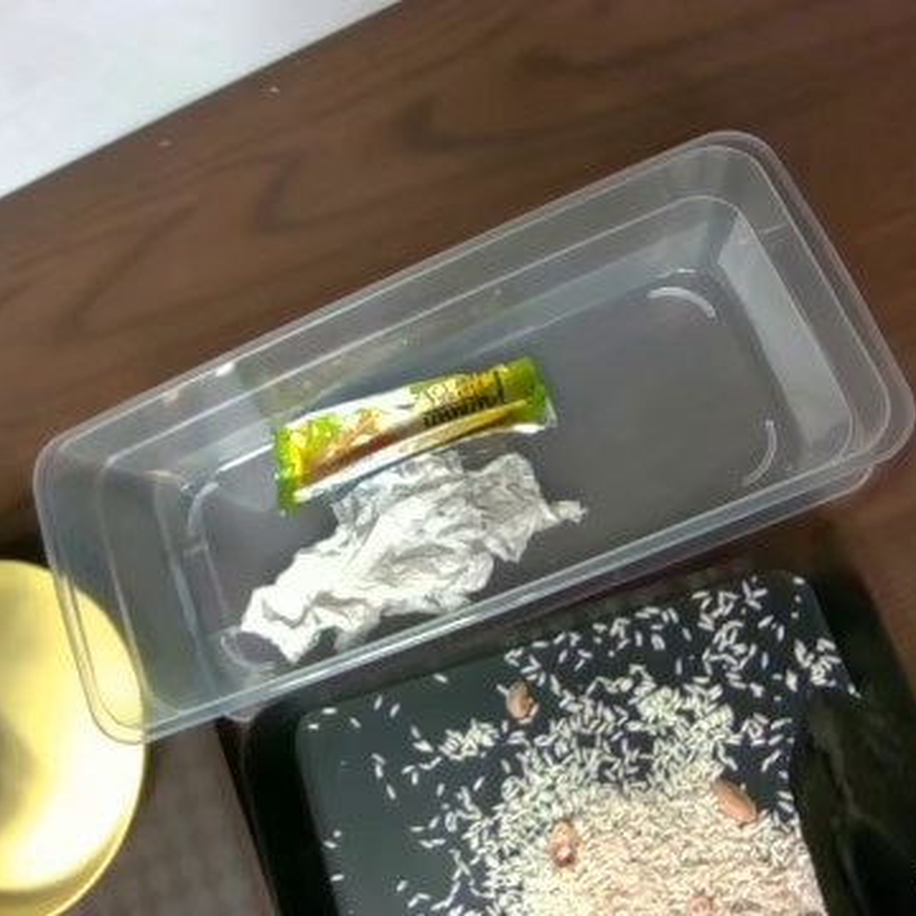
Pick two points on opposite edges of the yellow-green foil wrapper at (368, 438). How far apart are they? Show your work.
True size: about 13.1 cm
Edge pixels: (276, 469), (540, 383)
Size in the image = sqrt((540 - 276)^2 + (469 - 383)^2) = 278 px
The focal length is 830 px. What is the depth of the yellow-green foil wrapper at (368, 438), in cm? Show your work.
Depth = focal length * true size / size in the image = 830 * 13.1 / 278 = 39.1 cm
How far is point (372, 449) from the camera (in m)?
0.39
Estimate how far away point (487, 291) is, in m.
0.39
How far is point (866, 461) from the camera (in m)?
0.27
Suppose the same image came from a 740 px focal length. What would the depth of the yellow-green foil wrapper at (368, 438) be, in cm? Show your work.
Depth = focal length * true size / size in the image = 740 * 13.1 / 278 = 34.9 cm
